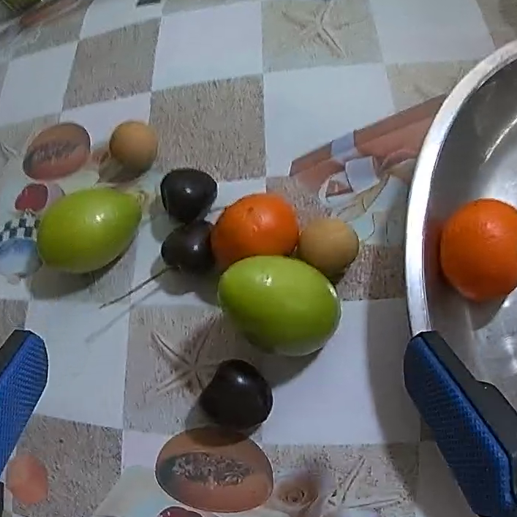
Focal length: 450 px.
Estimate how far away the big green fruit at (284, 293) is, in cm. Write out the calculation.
True size ≈ 3.3 cm
Edge pixels: (248, 338), (309, 265)
Size in pixels = √((309 − 248)² + (338 − 265)²) = 95 px
Depth = focal length × true size ÷ size in pixels = 450 × 3.3 ÷ 95 = 15.6 cm
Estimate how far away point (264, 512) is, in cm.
15.9
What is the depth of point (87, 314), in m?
0.218
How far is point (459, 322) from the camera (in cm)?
15.9
